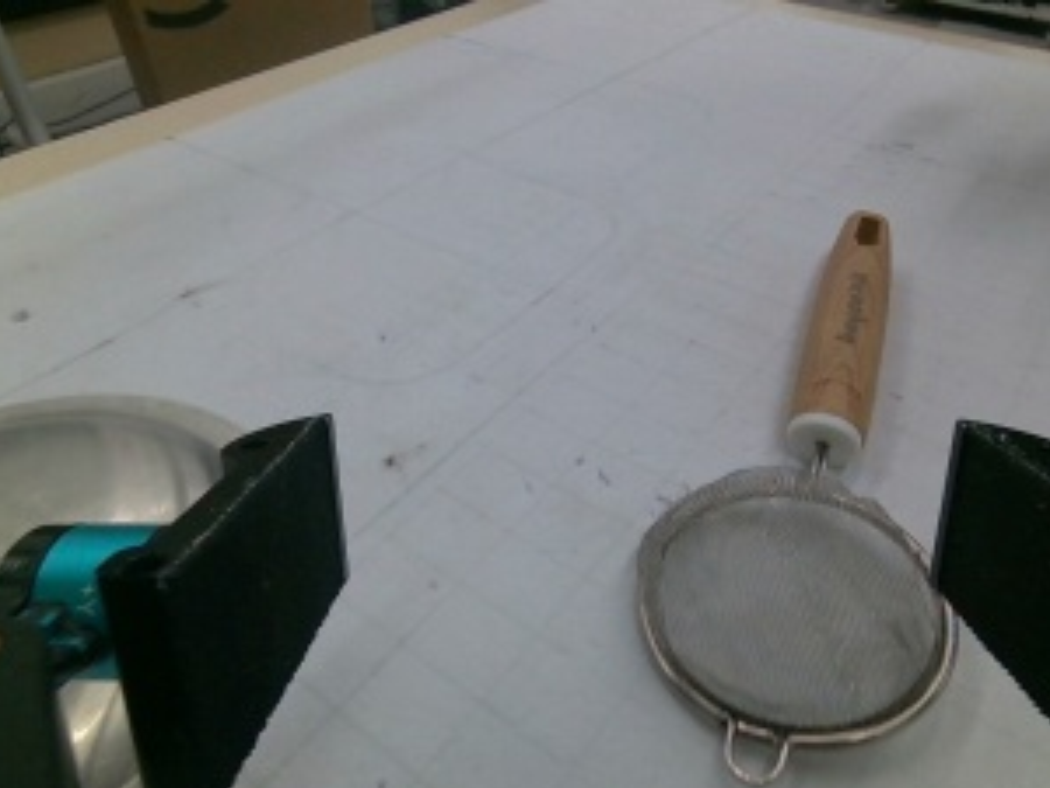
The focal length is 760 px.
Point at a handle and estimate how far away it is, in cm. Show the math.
Position in the image: (838, 358)
Edges: (811, 333), (880, 344)
Size in the image = √((880 − 811)² + (344 − 333)²) = 70 px
Actual size ≈ 2.0 cm
Depth = focal length × actual size / size in the image = 760 × 2.0 / 70 = 21.7 cm
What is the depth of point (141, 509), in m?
0.19
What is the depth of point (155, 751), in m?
0.06
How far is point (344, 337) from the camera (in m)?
0.25
